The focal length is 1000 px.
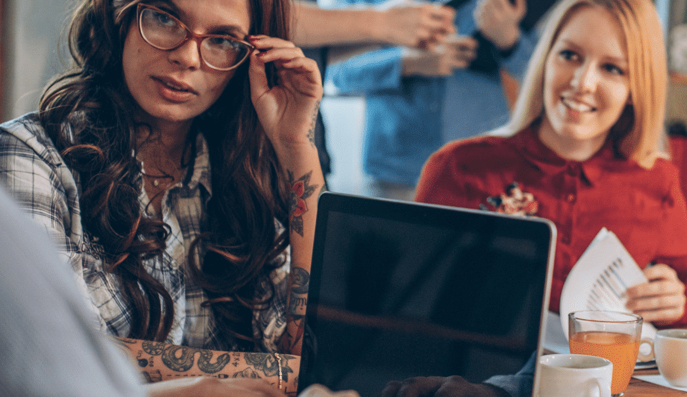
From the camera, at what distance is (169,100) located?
4.38 ft

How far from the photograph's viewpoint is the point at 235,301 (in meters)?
1.38

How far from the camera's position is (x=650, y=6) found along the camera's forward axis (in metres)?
1.95

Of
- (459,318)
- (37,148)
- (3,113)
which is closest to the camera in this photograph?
(459,318)

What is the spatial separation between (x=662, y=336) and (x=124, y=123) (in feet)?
2.45

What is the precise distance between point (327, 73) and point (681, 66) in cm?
174

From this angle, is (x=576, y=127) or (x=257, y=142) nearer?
(x=257, y=142)

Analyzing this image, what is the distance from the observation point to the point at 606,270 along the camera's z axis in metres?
1.46

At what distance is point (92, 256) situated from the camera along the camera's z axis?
4.21 ft

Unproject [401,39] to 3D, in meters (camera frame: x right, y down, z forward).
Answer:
(0.13, -0.37, 2.32)

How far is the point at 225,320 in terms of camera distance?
1378mm

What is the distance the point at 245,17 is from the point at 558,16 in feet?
2.73

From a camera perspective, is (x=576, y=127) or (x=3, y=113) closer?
(x=576, y=127)

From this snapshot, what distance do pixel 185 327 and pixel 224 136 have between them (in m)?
0.28

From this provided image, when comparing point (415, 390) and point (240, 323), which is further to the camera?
point (240, 323)

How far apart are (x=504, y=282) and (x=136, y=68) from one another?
67 cm

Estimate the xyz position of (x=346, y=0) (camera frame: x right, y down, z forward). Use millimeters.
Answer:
(8, -552, 2775)

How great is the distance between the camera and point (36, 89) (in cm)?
250

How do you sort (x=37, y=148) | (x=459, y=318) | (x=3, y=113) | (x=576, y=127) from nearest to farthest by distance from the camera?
(x=459, y=318), (x=37, y=148), (x=576, y=127), (x=3, y=113)

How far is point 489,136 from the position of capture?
6.54ft

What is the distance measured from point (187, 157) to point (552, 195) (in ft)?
2.58

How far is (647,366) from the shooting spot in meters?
1.32

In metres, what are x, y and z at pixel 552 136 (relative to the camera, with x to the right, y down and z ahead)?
(0.41, -0.12, 1.96)
